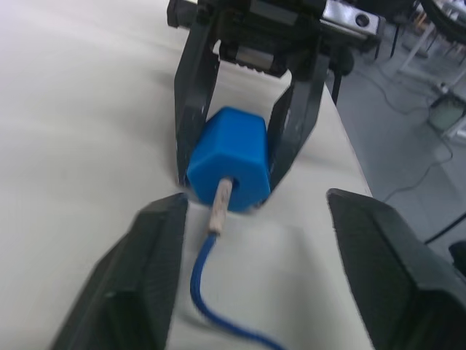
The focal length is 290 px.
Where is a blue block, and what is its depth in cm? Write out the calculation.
Position in the image: (230, 149)
Endpoints: (196, 148), (268, 170)
Apparent span = sqrt((268 - 196)**2 + (170 - 148)**2) = 75 px
Physical span ~ 2.9 cm
Depth = focal length * physical span / apparent span = 290 * 2.9 / 75 = 11.2 cm
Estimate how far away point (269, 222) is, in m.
0.126
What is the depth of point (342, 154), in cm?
18.1
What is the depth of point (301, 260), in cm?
11.7
